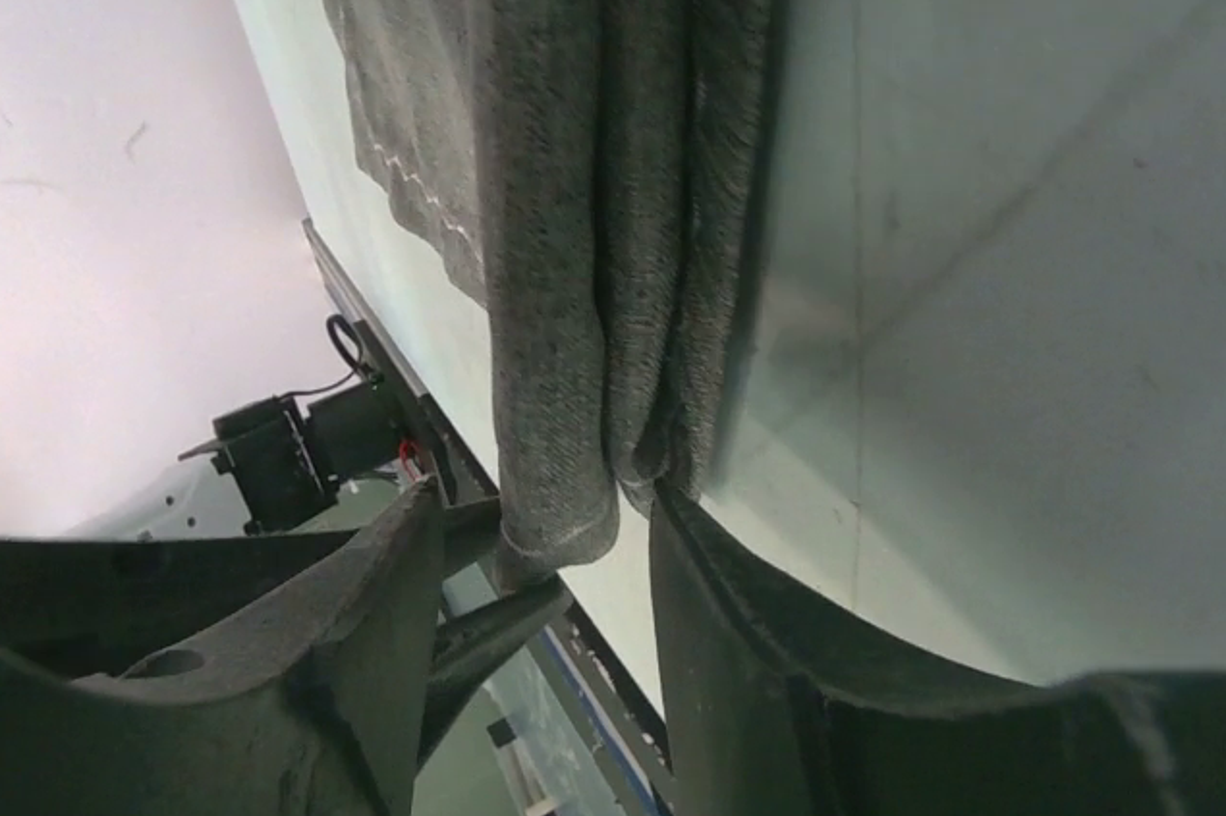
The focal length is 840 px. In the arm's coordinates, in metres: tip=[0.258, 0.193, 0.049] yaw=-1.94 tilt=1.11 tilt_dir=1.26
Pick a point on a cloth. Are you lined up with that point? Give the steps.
Cloth: at (555, 54)
Where the gripper would land, going straight down: (596, 469)
Error right in the picture ≈ -0.027 m
Error up in the picture ≈ 0.067 m
Picture right, in the arm's axes = (cos(yaw), sin(yaw)) = (cos(-1.94), sin(-1.94)) = (-0.361, -0.933)
Picture up, in the arm's axes = (-sin(yaw), cos(yaw)) = (0.933, -0.361)
Move = error right × picture right + error up × picture up = -0.027 × (-0.361, -0.933) + 0.067 × (0.933, -0.361) = (0.072, 0.001) m
New position = tip + move = (0.258, 0.193) + (0.072, 0.001) = (0.330, 0.194) m
Length of the move = √(0.072² + 0.001²) = 0.072 m
Lined up (within 0.02 m)? 0.072 ≥ 0.02, so no
